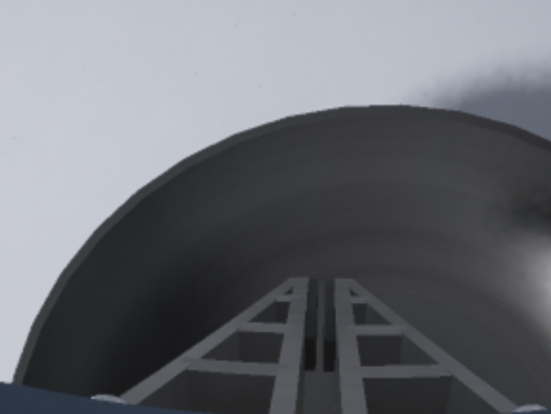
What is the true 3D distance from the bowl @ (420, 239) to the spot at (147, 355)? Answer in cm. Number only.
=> 7.5
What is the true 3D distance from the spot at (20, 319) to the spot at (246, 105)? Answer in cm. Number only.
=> 10.2
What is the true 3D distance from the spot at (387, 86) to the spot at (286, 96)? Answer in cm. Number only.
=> 3.4
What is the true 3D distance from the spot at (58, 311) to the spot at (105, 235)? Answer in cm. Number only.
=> 2.2
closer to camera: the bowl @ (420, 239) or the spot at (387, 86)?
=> bowl @ (420, 239)
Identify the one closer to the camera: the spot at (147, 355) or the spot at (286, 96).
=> spot at (147, 355)
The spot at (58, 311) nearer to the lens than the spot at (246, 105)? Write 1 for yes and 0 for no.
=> 1
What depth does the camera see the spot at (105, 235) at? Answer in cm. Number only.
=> 12.9
